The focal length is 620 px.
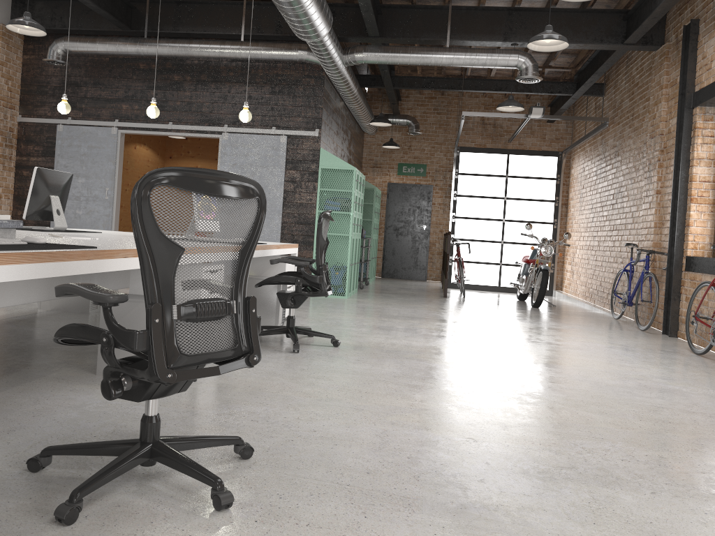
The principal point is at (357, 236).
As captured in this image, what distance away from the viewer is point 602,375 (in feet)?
14.9

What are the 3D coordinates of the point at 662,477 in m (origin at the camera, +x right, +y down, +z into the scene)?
(1.25, 0.98, 2.52)

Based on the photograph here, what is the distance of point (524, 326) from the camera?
6.93 metres

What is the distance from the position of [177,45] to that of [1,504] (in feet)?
24.1

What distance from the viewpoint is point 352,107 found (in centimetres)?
1055

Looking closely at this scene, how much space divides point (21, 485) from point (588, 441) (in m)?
2.38

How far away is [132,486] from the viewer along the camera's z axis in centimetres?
210

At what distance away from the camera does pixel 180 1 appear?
867 centimetres

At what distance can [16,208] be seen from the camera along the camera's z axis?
926 centimetres

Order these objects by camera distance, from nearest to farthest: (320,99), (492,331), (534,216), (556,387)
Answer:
(556,387) → (492,331) → (320,99) → (534,216)

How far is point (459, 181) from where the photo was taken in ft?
44.2

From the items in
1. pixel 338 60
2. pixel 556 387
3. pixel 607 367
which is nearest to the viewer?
pixel 556 387

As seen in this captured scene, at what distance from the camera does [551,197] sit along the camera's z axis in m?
13.2

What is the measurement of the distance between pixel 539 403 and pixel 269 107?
20.8 ft

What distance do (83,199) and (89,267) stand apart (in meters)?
7.28

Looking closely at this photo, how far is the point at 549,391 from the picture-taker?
3.89 meters

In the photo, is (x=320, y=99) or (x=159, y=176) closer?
(x=159, y=176)

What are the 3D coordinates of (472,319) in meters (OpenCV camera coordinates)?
(1.36, 0.98, 7.30)

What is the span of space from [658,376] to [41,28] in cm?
636

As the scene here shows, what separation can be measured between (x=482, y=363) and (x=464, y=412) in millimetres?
1397

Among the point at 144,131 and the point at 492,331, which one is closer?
the point at 492,331

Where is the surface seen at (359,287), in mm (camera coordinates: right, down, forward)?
(41, 853, 10293)

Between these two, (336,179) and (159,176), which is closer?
(159,176)
